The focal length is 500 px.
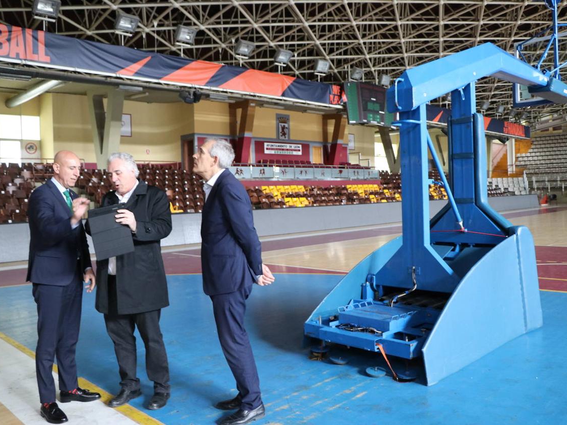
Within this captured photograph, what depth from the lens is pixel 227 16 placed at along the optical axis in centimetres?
2205

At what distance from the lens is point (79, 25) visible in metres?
19.6

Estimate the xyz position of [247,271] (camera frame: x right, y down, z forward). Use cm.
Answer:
(-24, 40, 332)

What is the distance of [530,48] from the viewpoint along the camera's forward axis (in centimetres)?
1190

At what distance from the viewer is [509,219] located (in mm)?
21967

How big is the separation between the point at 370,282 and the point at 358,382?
53.4 inches

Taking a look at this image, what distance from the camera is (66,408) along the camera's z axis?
361cm

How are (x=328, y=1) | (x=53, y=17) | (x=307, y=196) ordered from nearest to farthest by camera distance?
(x=53, y=17) < (x=328, y=1) < (x=307, y=196)

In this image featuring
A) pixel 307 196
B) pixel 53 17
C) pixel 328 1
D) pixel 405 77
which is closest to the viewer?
pixel 405 77

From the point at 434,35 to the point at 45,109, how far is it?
63.9 ft

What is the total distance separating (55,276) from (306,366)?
2.15 meters

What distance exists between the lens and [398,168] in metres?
34.4

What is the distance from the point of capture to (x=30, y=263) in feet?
11.4

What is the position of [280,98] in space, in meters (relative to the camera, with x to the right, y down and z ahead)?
(-0.11, -4.53, 19.72)

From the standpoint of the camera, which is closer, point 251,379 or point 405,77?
point 251,379

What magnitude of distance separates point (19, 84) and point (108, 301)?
22.9 meters

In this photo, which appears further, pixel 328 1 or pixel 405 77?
pixel 328 1

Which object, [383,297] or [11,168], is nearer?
[383,297]

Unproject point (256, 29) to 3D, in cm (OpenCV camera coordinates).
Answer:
(-111, -767, 2077)

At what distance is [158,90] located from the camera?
70.4ft

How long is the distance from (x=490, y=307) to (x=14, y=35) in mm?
13256

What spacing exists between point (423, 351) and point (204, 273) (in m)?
1.72

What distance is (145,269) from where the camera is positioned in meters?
3.53
